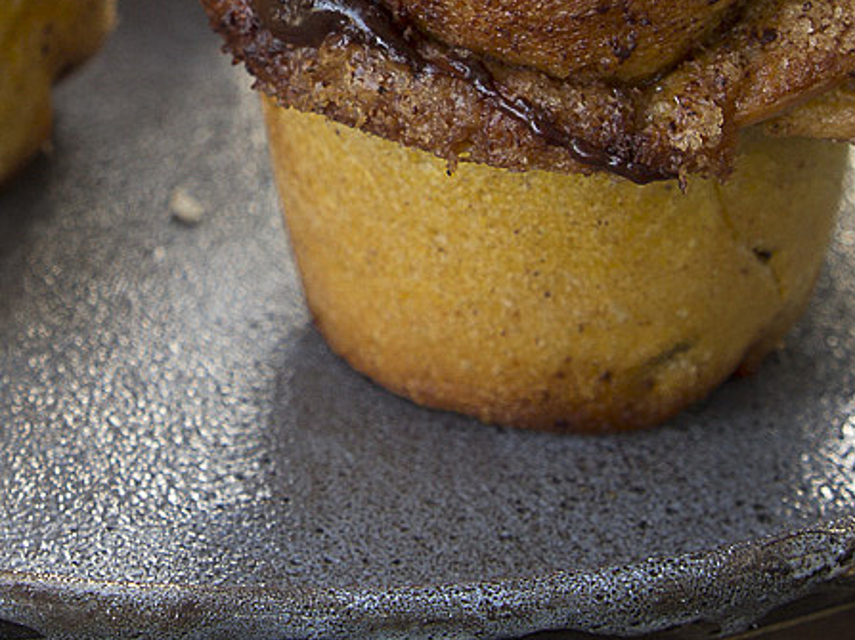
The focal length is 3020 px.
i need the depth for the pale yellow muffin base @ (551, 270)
31 centimeters
